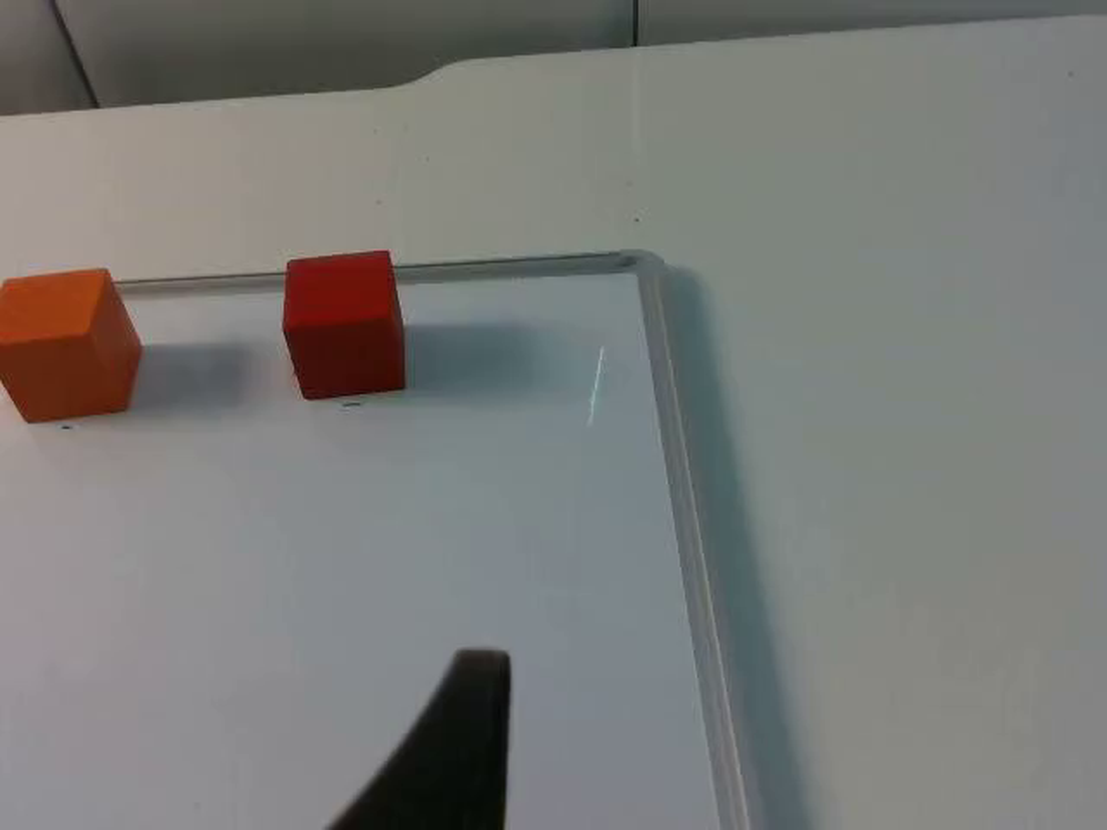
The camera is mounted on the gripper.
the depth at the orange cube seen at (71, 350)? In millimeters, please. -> roughly 487 millimeters
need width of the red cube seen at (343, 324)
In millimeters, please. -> roughly 52 millimeters
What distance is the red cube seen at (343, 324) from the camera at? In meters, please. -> roughly 0.482 meters
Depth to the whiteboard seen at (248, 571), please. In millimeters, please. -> roughly 451 millimeters
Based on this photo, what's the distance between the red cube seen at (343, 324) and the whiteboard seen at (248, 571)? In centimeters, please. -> roughly 11.9 centimeters
